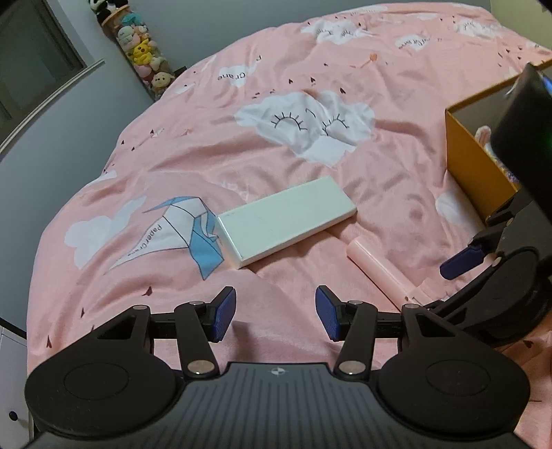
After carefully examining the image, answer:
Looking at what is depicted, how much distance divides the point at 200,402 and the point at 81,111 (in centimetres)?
180.6

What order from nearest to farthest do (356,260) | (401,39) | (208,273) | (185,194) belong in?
(208,273)
(356,260)
(185,194)
(401,39)

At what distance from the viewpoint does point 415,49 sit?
1.591 ft

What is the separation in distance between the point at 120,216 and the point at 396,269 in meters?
0.34

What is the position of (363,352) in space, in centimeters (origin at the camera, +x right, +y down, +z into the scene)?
(2.5, 3.6, 6.7)

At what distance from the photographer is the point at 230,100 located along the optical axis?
56.4 cm

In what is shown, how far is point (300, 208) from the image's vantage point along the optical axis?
0.28 m

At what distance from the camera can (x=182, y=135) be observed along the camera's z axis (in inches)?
17.54

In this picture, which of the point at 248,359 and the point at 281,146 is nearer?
the point at 248,359

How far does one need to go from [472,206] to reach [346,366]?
0.32 meters

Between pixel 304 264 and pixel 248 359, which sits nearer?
pixel 248 359

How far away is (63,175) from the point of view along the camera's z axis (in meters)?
1.01

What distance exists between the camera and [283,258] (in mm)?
269

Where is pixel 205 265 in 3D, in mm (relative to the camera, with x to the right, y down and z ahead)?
(-69, 33, 240)

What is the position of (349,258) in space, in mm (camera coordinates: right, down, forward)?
(78, 30, 273)

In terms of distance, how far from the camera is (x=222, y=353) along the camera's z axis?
15.7 centimetres

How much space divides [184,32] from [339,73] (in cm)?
191.4

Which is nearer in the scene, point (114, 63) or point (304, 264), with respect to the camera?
point (304, 264)

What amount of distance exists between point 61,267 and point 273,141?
358 millimetres

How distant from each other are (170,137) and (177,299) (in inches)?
15.29

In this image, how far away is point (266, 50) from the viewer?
2.041ft

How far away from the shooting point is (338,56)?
530 mm

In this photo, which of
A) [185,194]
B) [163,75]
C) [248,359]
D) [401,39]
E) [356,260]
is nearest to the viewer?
[248,359]
